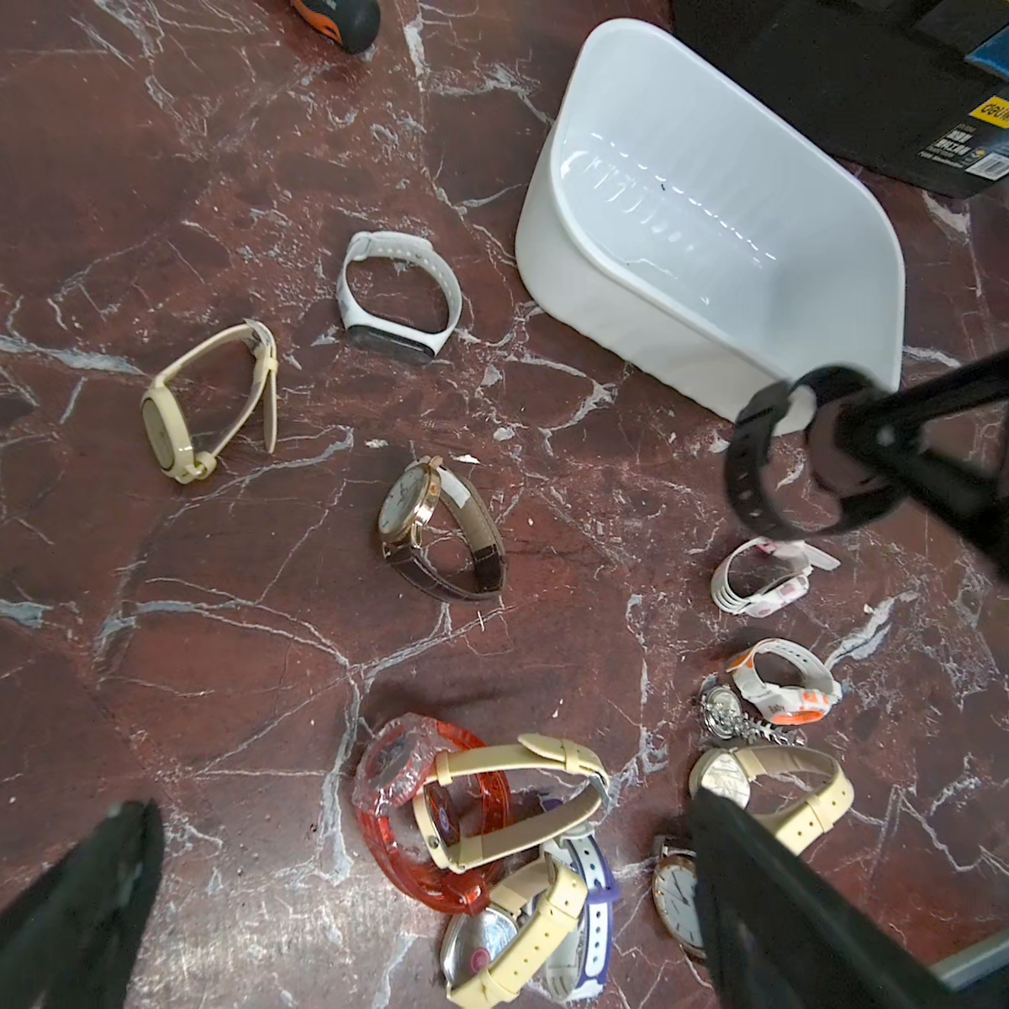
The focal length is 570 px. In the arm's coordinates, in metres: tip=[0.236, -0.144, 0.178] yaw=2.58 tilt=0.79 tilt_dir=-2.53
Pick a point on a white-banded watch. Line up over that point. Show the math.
White-banded watch: pixel (394, 298)
Spot straight below the gripper: (283, 719)
Gap right in the picture ≈ 0.048 m
Gap up in the picture ≈ 0.200 m
Picture right, in the arm's axes = (cos(yaw), sin(yaw)) = (cos(2.58), sin(2.58)) = (-0.846, 0.533)
Picture up, in the arm's axes = (-sin(yaw), cos(yaw)) = (-0.533, -0.846)
Move = gap right · picture right + gap up · picture up = 0.048 · (-0.846, 0.533) + 0.200 · (-0.533, -0.846) = (-0.147, -0.144) m
Target = tip + move = (0.236, -0.144) + (-0.147, -0.144) = (0.089, -0.288) m
Distance to move = √((-0.147)² + (-0.144)²) = 0.206 m
Already lined up (within 0.02 m)? 0.206 ≥ 0.02, so no
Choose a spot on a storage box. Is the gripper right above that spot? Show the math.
Storage box: pixel (604, 304)
Spot straight below the gripper: (283, 719)
Gap right in the picture ≈ 0.151 m
Gap up in the picture ≈ 0.194 m
Picture right, in the arm's axes = (cos(yaw), sin(yaw)) = (cos(2.58), sin(2.58)) = (-0.846, 0.533)
Picture up, in the arm's axes = (-sin(yaw), cos(yaw)) = (-0.533, -0.846)
Move = gap right · picture right + gap up · picture up = 0.151 · (-0.846, 0.533) + 0.194 · (-0.533, -0.846) = (-0.231, -0.084) m
Target = tip + move = (0.236, -0.144) + (-0.231, -0.084) = (0.005, -0.228) m
Distance to move = √((-0.231)² + (-0.084)²) = 0.246 m
Lined up (within 0.02 m)? 0.246 ≥ 0.02, so no
